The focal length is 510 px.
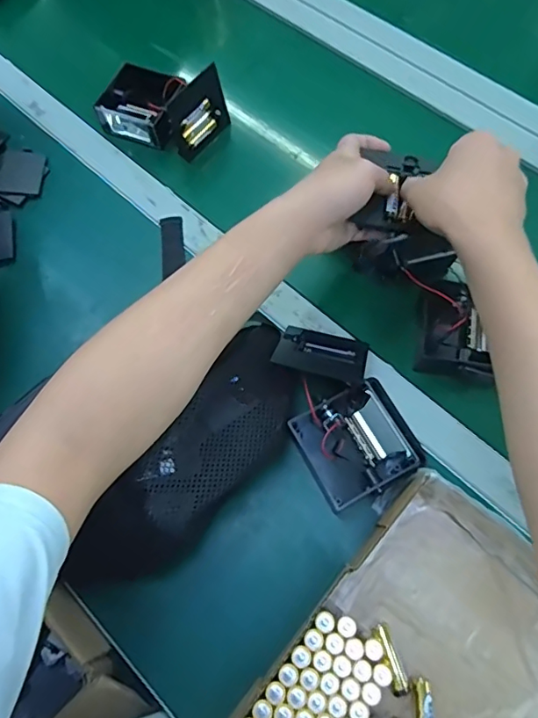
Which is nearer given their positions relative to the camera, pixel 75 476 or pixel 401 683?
pixel 75 476

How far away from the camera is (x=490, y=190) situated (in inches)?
14.78

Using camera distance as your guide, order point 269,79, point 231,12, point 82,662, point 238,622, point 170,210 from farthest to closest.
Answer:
point 269,79 → point 231,12 → point 170,210 → point 238,622 → point 82,662

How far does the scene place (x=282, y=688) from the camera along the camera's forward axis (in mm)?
367

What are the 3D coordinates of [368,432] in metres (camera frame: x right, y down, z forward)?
(0.087, 0.064, 0.450)

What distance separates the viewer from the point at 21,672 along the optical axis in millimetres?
274

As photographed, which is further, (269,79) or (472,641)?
(269,79)

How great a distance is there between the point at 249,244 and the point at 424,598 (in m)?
0.32

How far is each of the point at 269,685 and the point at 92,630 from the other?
156 mm

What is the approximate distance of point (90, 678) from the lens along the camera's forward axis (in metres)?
0.39

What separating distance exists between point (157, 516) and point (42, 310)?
0.30 meters

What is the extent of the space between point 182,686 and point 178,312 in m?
0.30

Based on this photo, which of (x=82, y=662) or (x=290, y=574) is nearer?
(x=82, y=662)

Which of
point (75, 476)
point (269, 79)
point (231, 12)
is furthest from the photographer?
point (269, 79)

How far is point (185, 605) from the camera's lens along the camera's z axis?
0.44 meters

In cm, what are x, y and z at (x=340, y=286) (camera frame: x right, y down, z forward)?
(7.7, -8.0, 55.6)

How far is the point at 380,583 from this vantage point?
43.0 cm

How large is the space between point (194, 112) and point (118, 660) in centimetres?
56.6

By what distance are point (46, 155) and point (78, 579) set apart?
0.48 meters

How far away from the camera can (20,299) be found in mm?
575

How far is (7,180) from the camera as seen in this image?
61.0cm

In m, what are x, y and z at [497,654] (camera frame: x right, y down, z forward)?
(0.177, 0.228, 0.400)

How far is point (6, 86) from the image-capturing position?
0.66 m
